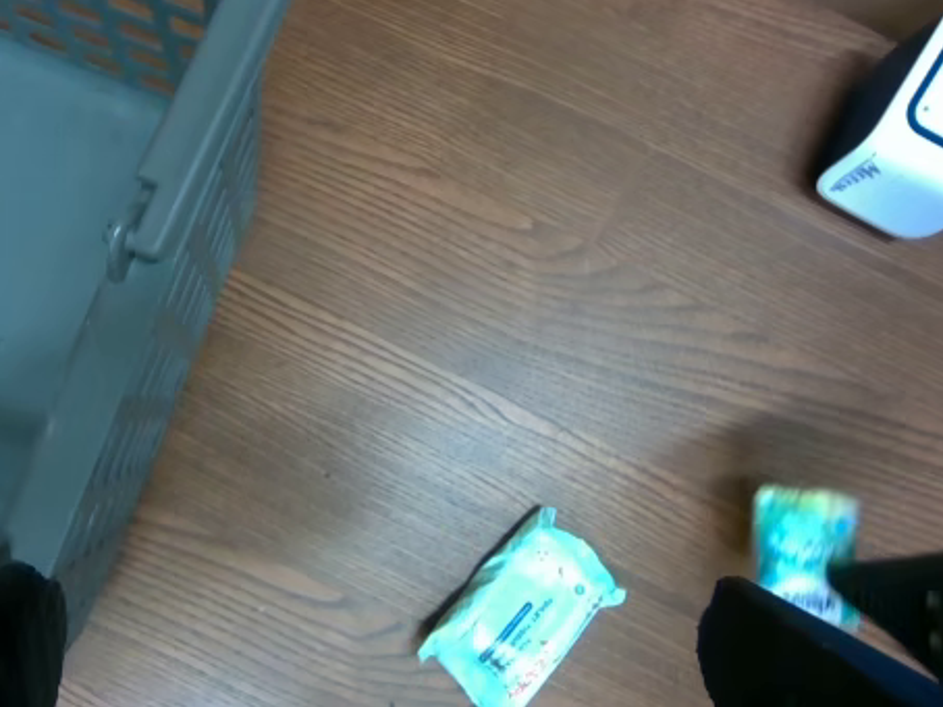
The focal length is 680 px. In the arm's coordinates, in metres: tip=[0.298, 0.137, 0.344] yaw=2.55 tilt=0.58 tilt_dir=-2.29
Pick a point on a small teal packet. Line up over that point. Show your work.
Small teal packet: pixel (536, 591)
Spot straight below the gripper: (326, 482)
Offset right in the image ~ 0.133 m
Offset up in the image ~ -0.065 m
Image right, in the arm's axes = (cos(yaw), sin(yaw)) = (cos(2.55), sin(2.55)) = (-0.830, 0.558)
Image up, in the arm's axes = (-sin(yaw), cos(yaw)) = (-0.558, -0.830)
Move = offset right * image right + offset up * image up = 0.133 * (-0.830, 0.558) + (-0.065) * (-0.558, -0.830) = (-0.074, 0.128) m
New position = tip + move = (0.298, 0.137) + (-0.074, 0.128) = (0.224, 0.265) m
Distance to move = sqrt((-0.074)**2 + 0.128**2) = 0.148 m
Already lined up (within 0.02 m)? 0.148 >= 0.02, so no
